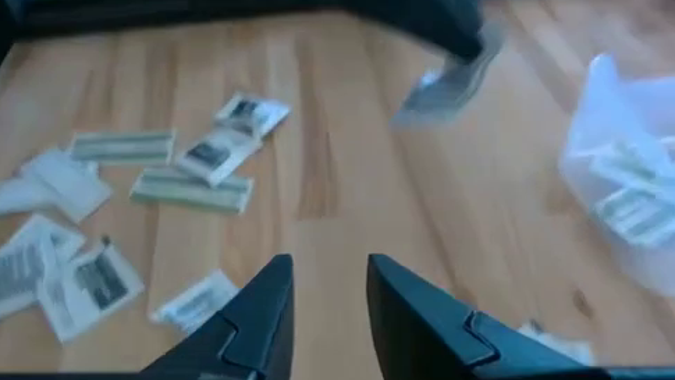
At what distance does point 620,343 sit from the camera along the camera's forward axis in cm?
26.1

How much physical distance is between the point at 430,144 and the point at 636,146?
0.449 feet

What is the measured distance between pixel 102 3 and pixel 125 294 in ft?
1.19

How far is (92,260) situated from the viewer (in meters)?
0.28

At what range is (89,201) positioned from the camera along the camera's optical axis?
31.7 cm

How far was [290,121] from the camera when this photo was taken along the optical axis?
1.247 ft

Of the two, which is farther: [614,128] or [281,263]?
[614,128]

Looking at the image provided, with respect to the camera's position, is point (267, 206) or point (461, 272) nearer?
point (461, 272)

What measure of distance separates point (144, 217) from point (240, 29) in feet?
0.83

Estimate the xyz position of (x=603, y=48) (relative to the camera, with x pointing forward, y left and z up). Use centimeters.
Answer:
(45.3, -25.0, 13.4)

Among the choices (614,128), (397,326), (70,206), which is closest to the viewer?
(397,326)

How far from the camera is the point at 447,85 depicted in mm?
206

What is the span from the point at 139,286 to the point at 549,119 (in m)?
0.34

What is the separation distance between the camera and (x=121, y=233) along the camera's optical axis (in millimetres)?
301

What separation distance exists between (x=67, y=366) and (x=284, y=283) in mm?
225

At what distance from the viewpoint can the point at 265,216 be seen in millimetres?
314

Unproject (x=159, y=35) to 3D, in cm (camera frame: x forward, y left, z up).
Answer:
(46.9, 18.9, 16.4)

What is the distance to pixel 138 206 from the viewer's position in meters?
0.32

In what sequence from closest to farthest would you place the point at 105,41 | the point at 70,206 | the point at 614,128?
the point at 614,128 → the point at 70,206 → the point at 105,41

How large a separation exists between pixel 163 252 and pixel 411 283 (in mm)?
242

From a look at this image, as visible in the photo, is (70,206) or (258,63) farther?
(258,63)

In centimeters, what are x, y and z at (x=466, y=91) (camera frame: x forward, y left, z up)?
(20.2, -5.5, 4.3)

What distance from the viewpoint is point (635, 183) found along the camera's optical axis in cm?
32.6
